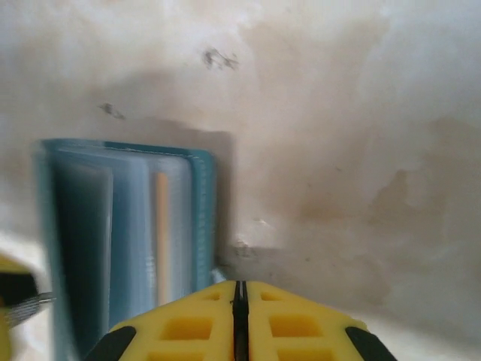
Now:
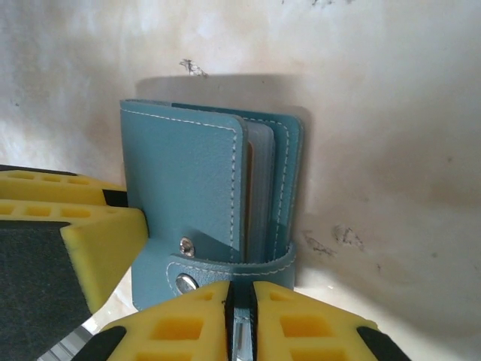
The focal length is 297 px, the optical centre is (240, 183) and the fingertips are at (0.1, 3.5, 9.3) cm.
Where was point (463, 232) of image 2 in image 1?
[323, 239]
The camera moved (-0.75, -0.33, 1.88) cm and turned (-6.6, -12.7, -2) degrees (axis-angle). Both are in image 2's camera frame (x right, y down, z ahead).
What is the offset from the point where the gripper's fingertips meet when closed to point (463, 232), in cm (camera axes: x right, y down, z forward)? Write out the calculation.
Match in image 1: (323, 239)
Lens distortion: small
With the camera's turn undone = (323, 239) rotated by (6.6, 12.7, 2) degrees = (396, 212)
Shift in x = 396 - 463 = -67 px
Pixels from centre = 396 - 240 = 156 px
Depth = (focal length * move right - pixels from centre * move ahead) / shift = (297 * (-0.75) - 156 * 1.88) / (-67) = (-222.75 - 293.28) / (-67) = -516.03 / (-67) = 7.7 cm
Right of the camera = (x - centre x) * depth / focal length = (463 - 240) * 7.7 / 297 = 5.8 cm
Down from the camera = (y - centre y) * depth / focal length = (232 - 183) * 7.7 / 297 = 1.3 cm
Offset = (right, down, depth) - fingertips = (5.8, 1.3, 7.7) - (0.1, 3.5, 9.3) = (5.7, -2.2, -1.6) cm
If I closed now, would that point be between the fingertips? no
